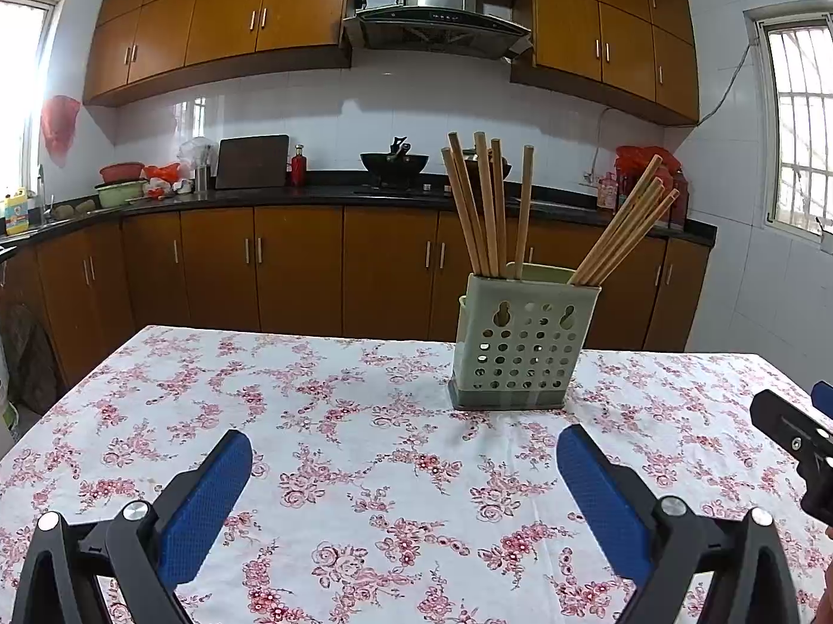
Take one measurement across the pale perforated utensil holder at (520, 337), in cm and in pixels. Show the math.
True size ≈ 15.3 cm
Edge pixels: (514, 409), (534, 264)
Apparent size = √((534 - 514)² + (409 - 264)²) = 146 px
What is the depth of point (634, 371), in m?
0.465
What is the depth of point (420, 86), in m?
1.674
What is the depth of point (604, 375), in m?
0.446
